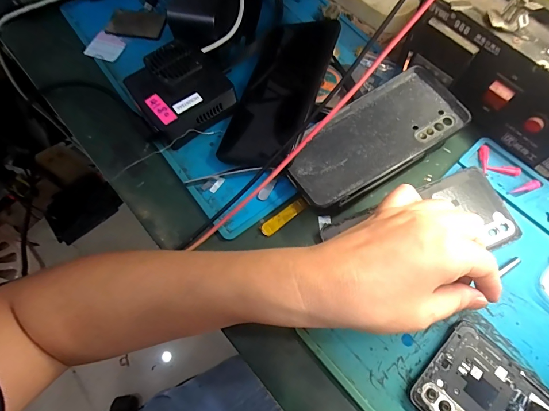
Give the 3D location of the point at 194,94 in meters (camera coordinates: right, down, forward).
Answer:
(-0.069, -0.097, 0.285)

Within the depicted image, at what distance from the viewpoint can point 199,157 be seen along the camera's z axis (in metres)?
0.303

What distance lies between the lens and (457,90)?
0.910 ft

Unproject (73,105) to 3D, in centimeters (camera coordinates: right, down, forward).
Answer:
(-19.1, -9.5, 31.8)

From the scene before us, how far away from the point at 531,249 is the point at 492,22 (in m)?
0.180

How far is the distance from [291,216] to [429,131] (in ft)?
0.470

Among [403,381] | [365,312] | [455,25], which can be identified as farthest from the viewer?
[455,25]

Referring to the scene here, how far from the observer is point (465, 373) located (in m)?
0.220

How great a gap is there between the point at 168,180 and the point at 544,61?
306mm

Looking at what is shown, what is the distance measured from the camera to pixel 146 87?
0.934ft

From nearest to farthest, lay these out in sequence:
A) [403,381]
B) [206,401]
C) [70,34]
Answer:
[403,381] < [70,34] < [206,401]

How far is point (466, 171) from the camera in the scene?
0.920ft

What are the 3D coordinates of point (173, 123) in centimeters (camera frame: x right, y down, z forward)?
(-8.6, -7.0, 28.2)

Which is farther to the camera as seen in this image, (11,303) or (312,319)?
(11,303)

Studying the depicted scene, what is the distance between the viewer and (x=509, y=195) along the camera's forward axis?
272 mm

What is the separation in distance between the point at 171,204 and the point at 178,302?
0.115 m

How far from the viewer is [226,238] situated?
27.3cm

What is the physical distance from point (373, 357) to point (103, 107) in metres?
0.317

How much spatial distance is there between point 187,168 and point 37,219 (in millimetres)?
1024

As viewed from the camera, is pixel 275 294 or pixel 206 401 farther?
pixel 206 401

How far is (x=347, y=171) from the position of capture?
0.890ft

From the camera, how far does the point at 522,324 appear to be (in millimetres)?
237

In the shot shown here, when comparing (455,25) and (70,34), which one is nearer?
(455,25)
